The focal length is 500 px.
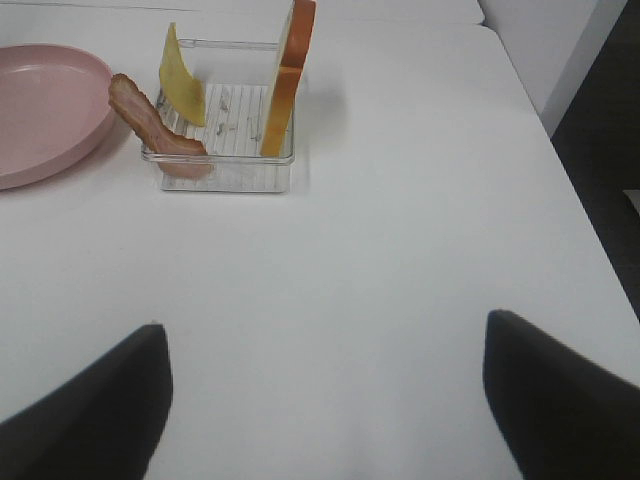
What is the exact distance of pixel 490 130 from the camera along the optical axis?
1.797ft

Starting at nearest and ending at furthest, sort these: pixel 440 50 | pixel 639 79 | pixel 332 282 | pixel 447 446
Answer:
pixel 447 446, pixel 332 282, pixel 440 50, pixel 639 79

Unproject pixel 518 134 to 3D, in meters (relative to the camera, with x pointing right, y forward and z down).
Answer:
(0.215, 0.546, -0.095)

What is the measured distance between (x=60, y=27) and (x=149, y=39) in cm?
11.3

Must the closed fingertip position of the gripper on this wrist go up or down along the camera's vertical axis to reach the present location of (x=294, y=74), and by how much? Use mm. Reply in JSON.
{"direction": "up", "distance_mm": 156}

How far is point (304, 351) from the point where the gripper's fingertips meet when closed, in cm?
25.7

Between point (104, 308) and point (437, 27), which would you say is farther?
point (437, 27)

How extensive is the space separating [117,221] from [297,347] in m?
0.198

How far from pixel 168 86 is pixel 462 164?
301mm

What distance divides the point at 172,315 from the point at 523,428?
1.053 ft

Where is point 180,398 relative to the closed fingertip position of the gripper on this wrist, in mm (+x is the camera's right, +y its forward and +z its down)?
(-95, 222, 89)

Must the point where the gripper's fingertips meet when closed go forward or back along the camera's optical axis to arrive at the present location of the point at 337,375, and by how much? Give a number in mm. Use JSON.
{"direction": "forward", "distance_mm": 238}

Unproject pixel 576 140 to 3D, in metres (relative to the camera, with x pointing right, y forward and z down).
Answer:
(0.796, 1.569, -0.253)

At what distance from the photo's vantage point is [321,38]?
647 mm

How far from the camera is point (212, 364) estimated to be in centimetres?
35.9

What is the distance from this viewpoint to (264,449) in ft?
1.063

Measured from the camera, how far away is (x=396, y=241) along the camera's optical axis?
44.1cm

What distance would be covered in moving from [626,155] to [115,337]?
5.385 feet

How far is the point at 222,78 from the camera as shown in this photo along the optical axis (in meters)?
0.572

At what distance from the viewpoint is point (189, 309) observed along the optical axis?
0.386 metres

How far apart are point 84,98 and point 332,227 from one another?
0.305m

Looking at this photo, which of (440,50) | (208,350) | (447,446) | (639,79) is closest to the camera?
(447,446)

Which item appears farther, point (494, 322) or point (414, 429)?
point (414, 429)

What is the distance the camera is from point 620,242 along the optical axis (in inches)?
53.27

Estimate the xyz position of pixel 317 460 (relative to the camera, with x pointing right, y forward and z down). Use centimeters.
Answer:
(-0.2, 32.1, 15.2)

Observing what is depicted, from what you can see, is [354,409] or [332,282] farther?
[332,282]

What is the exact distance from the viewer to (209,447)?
32.3 centimetres
